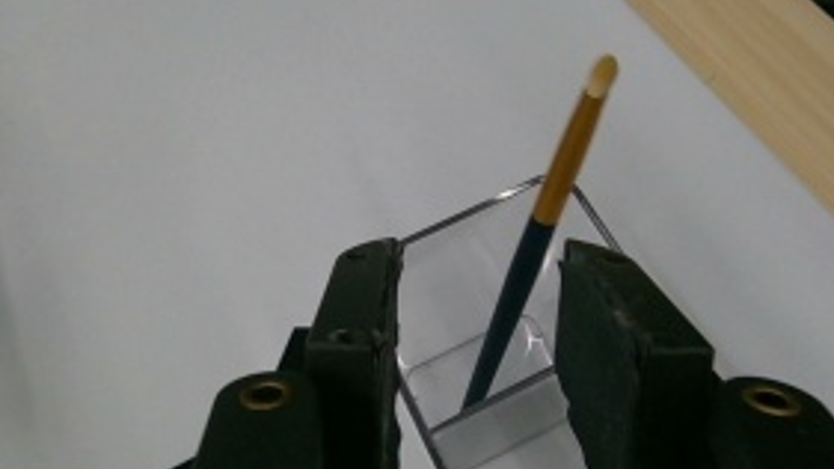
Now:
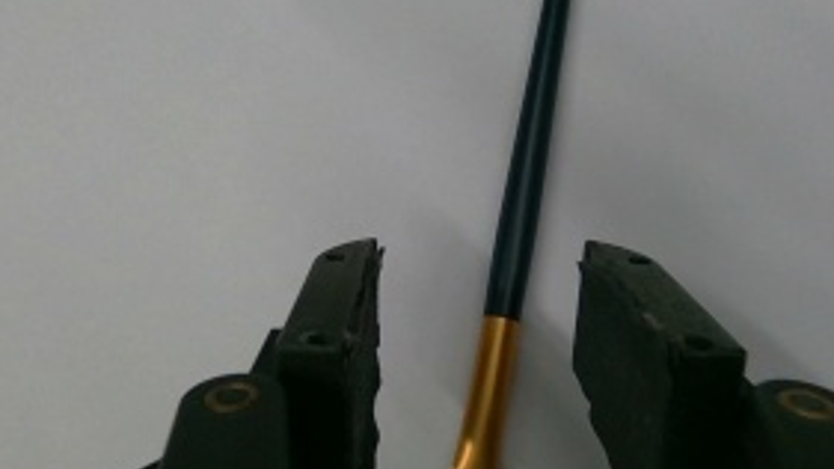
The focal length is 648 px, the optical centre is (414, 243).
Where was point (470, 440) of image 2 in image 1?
out of view
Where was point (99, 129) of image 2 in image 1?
out of view
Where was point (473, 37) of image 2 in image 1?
out of view
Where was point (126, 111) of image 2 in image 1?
out of view
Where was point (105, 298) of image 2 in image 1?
out of view
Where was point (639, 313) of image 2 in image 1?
on the gripper
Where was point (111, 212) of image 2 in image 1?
out of view
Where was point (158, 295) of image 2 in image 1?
out of view
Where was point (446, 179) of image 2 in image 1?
out of view
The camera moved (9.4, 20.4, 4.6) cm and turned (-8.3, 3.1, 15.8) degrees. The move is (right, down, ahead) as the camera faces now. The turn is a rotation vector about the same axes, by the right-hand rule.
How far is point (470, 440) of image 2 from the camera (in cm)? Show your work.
Match in image 1: out of view, so can't triangulate
Estimated depth ~ 12.3 cm
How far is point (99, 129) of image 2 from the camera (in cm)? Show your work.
Match in image 1: out of view, so can't triangulate
Estimated depth ~ 15.7 cm
